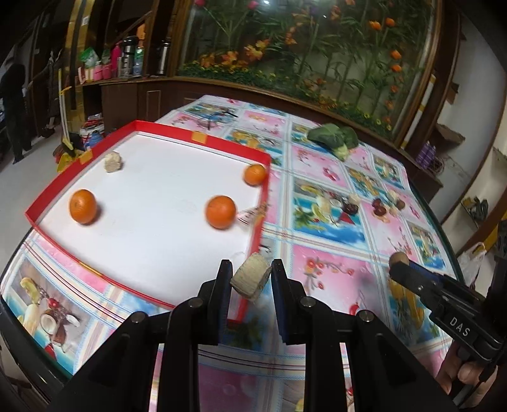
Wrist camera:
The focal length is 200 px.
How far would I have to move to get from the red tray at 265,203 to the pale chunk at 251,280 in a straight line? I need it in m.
0.124 m
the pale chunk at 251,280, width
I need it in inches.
0.7 in
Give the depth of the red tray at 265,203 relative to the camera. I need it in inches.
8.4 in
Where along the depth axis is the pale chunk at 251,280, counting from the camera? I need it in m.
0.101 m
